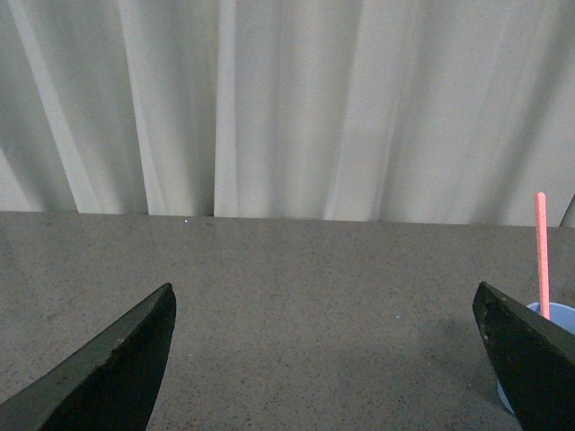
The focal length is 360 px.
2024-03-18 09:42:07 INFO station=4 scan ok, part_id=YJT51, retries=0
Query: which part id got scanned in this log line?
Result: YJT51
Query: Tell me the distance from the camera to the blue cup located at (563, 316). [centimetres]
Result: 34.3 cm.
Query: Depth check: is the spot at (207, 294) in front of the spot at (513, 258) from the camera's point of view? Reply YES or NO.
Result: YES.
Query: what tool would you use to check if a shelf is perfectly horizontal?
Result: a spirit level
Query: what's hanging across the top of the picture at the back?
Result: a pale grey curtain
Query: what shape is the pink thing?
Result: it's long, thin and straight with a rounded top.
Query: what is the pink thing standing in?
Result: cup
Query: Of the two, the spot at (127, 263) and the spot at (145, 413), which is closest to the camera?
Result: The spot at (145, 413).
Query: At what distance from the camera does the spot at (91, 277) appear (centimetres)?
Result: 52.3 cm.
